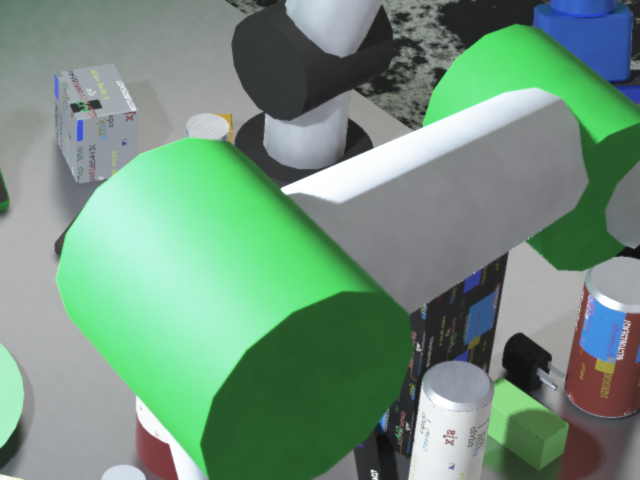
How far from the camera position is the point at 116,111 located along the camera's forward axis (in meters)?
1.929

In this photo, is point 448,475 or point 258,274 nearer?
point 258,274

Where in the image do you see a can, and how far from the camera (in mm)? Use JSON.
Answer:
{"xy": [607, 341], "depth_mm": 1726}

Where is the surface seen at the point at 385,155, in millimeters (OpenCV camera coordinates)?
(32, -41, 1082)

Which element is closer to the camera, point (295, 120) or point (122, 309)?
point (122, 309)

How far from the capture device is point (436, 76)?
3315mm

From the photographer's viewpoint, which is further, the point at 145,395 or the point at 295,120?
the point at 295,120

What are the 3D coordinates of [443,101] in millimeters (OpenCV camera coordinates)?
(75, -84, 1335)

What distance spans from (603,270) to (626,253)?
124.3 cm

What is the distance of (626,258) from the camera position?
1.747m

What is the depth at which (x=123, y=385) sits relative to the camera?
177.0 cm

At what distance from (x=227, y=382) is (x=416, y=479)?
0.803 metres

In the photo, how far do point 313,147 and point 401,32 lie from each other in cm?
149.1

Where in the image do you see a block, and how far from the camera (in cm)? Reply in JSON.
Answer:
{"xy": [526, 425], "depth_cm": 172.1}

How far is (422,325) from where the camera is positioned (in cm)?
164.0

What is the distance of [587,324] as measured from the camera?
1733 millimetres

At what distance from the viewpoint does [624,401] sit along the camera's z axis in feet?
5.795

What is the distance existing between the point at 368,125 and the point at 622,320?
1.426 ft

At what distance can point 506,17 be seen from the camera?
3451 mm
